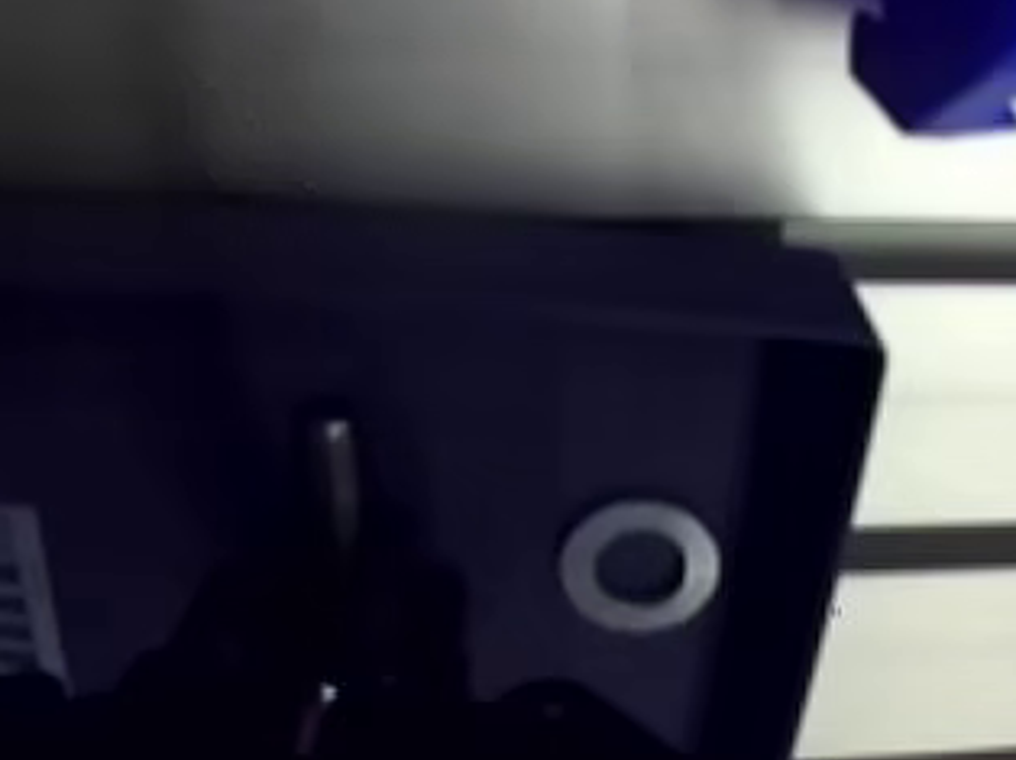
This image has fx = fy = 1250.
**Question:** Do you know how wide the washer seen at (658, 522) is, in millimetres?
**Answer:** roughly 23 mm

